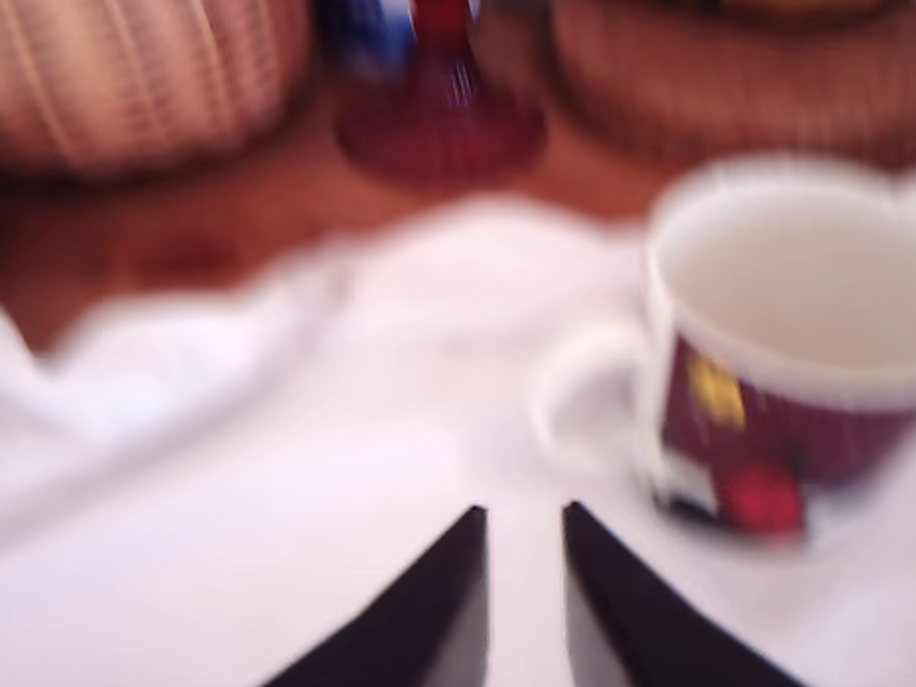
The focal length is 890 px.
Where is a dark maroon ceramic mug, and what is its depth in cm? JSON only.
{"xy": [820, 312], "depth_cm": 25.8}
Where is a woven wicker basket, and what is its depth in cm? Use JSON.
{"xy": [107, 22], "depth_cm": 30.0}
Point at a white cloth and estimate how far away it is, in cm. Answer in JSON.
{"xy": [79, 573], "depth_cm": 22.4}
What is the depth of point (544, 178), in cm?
37.1
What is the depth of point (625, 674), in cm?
8.7
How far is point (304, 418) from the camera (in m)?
0.262
